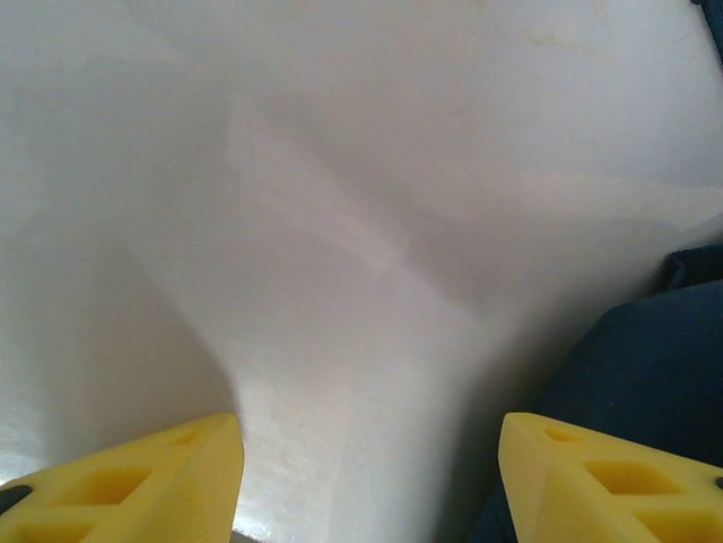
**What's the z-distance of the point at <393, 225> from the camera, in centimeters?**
9.4 centimeters

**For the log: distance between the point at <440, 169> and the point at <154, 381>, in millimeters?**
71 millimeters

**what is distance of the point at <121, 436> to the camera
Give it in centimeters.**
8.1 centimeters

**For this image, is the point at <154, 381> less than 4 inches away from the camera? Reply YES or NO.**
YES

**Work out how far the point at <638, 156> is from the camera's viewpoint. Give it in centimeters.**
12.0 centimeters

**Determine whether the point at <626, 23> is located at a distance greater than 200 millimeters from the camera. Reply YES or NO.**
NO

